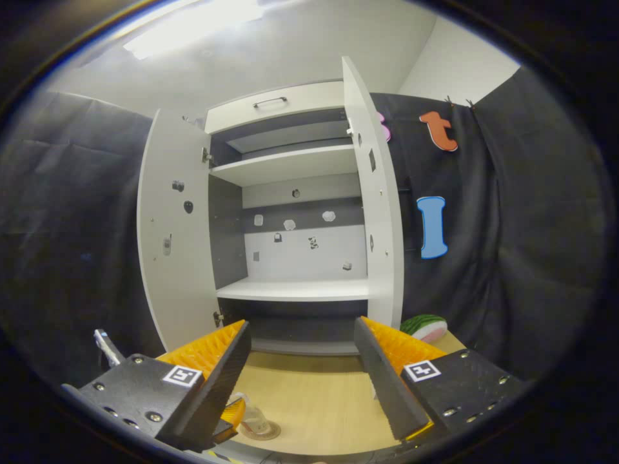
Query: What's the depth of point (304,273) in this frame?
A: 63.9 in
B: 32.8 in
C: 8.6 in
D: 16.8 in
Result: B
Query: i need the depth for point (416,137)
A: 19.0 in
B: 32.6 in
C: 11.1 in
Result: B
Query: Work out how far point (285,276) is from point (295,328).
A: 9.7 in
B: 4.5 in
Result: A
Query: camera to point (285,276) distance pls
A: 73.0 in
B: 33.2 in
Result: B
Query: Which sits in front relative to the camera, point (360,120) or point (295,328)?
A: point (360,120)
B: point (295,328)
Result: A
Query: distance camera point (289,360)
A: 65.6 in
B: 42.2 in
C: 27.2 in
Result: C
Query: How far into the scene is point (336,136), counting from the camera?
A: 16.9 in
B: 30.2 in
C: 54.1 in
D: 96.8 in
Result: B
